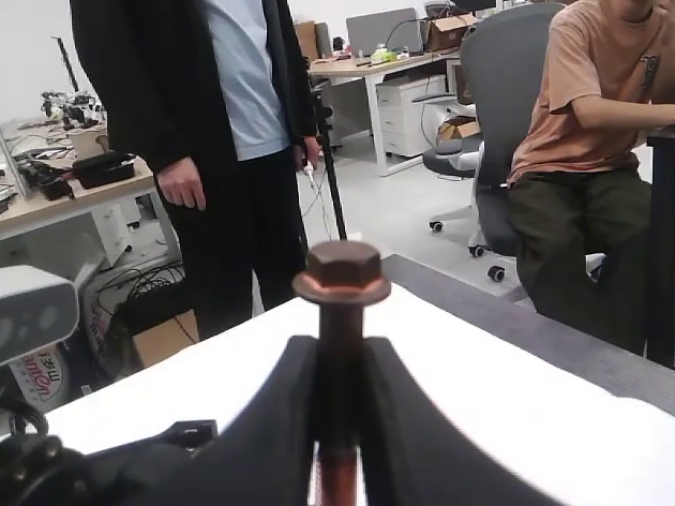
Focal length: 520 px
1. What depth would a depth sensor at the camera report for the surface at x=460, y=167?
1.87 m
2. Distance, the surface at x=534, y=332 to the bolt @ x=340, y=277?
0.55 m
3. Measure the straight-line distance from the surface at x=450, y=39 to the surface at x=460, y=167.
1.82 m
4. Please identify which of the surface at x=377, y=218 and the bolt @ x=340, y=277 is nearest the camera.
the bolt @ x=340, y=277
